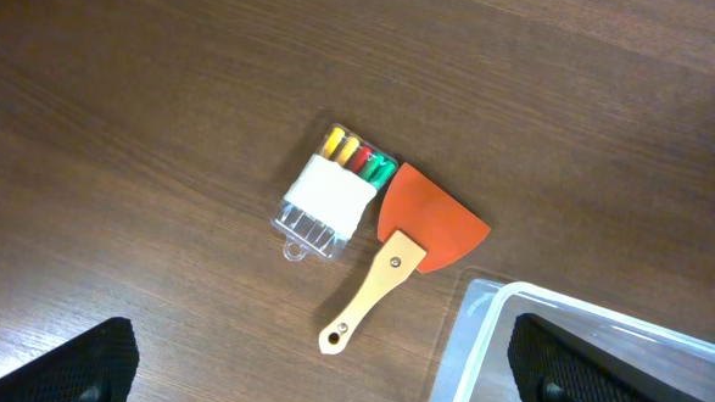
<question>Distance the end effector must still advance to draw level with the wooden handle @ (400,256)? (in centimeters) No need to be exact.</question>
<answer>about 23 cm</answer>
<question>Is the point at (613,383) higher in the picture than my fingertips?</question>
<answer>no</answer>
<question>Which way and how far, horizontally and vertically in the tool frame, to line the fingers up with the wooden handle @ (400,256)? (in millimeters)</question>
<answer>67 mm to the right, 133 mm down</answer>
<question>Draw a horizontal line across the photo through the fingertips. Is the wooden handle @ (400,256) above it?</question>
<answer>yes</answer>
